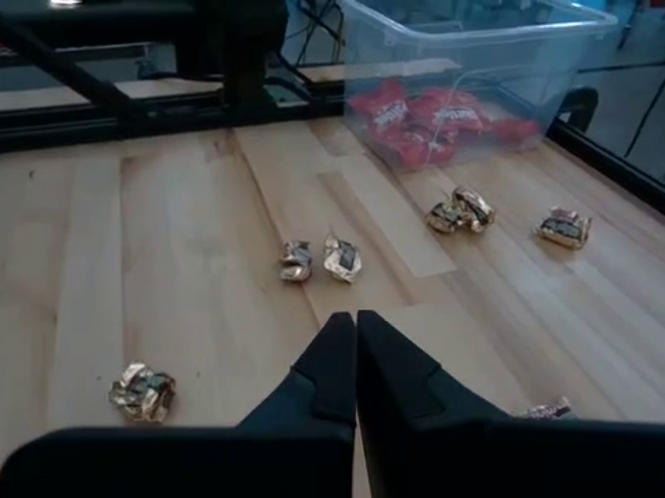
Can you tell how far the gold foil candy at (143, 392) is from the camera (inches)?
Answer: 10.6in
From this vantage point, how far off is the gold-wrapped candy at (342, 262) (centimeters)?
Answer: 36.1cm
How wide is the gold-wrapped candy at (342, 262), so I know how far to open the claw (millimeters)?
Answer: 32mm
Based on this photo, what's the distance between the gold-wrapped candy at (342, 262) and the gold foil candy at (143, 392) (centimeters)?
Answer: 17.5cm
